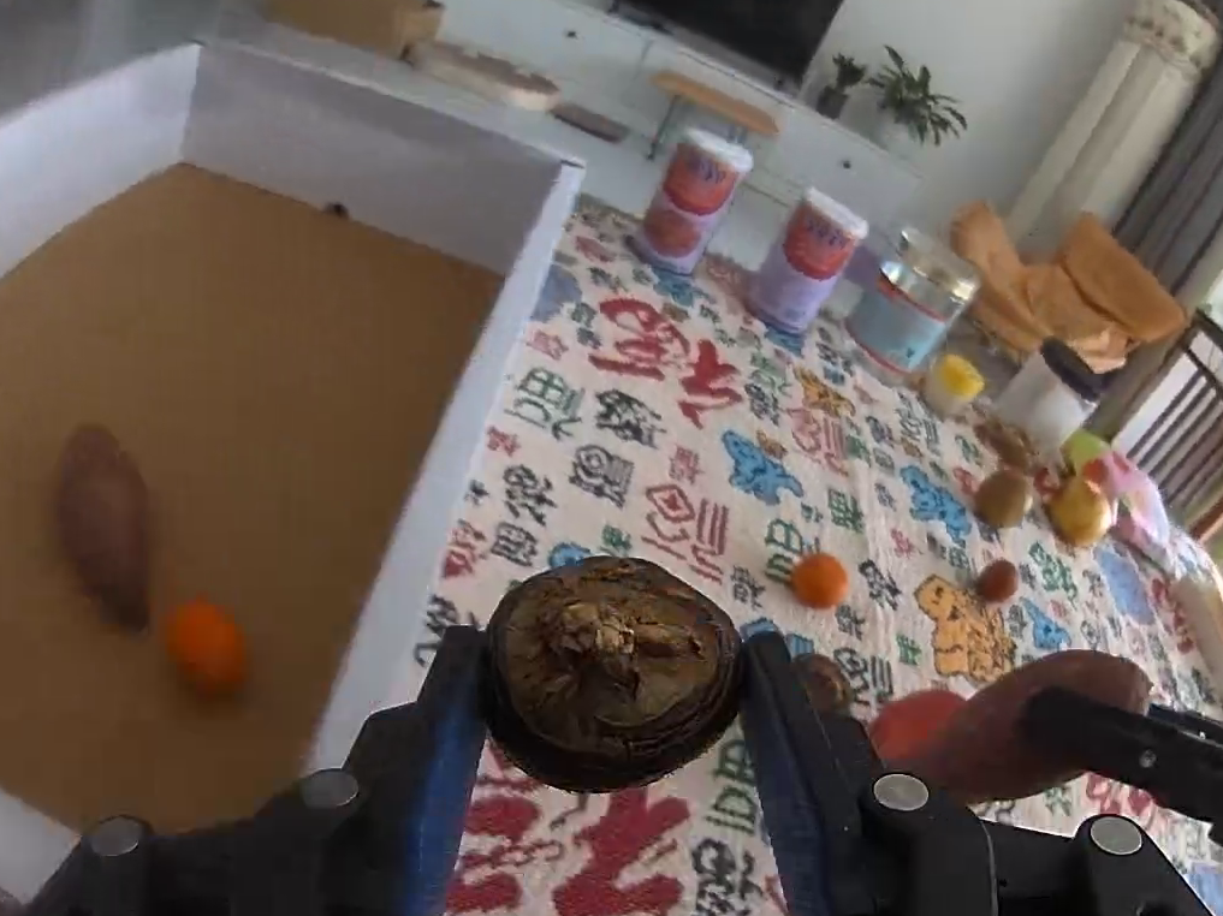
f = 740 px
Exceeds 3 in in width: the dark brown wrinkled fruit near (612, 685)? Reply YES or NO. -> NO
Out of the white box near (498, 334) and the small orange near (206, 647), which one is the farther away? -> I think the white box.
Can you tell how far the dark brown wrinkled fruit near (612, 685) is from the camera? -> It's roughly 10.5 cm from the lens.
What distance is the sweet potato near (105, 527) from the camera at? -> Looks like 21.9 cm.
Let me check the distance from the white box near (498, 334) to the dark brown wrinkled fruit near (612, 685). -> approx 20.2 cm
